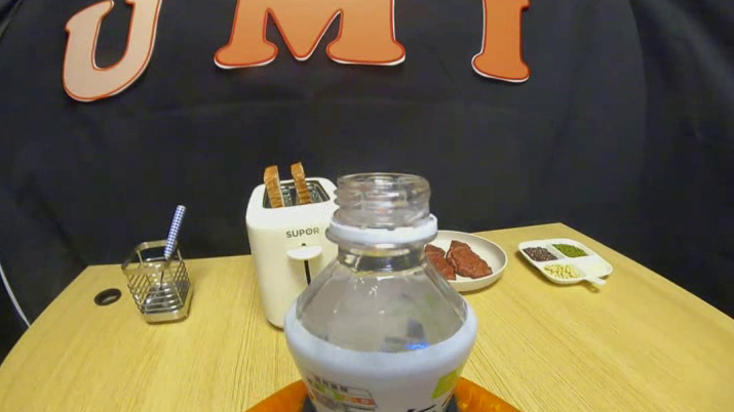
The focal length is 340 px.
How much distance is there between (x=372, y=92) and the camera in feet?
1.984

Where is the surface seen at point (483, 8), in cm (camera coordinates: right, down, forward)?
(25.1, -52.3, 60.3)

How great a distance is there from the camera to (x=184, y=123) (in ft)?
1.776

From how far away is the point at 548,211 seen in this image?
31.84 inches

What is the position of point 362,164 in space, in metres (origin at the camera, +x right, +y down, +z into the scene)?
(-0.008, -0.092, 0.642)

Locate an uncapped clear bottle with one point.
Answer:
[379,339]

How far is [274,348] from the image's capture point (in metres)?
0.345

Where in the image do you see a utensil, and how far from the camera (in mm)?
(158, 281), 387 mm

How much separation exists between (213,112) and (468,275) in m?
0.544

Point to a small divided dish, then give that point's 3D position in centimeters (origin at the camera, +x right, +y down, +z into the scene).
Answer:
(565, 261), at (34.9, 10.5, 51.3)

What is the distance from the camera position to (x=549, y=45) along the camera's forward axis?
0.668m

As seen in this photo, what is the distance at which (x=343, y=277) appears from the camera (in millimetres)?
94

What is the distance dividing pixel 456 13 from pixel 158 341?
849 mm

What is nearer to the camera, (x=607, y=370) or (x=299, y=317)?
(x=299, y=317)

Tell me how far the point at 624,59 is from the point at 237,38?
1084mm

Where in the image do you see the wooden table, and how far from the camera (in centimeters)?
[127,370], 27.6 centimeters

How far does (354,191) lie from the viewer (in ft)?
0.304

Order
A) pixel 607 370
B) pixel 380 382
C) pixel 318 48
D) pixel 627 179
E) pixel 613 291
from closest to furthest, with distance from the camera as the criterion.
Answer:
pixel 380 382 → pixel 607 370 → pixel 613 291 → pixel 318 48 → pixel 627 179

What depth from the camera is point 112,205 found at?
0.549 metres

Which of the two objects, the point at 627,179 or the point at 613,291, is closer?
the point at 613,291

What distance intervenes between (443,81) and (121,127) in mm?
648

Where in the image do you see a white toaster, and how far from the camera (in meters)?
(286, 257), 0.363 meters
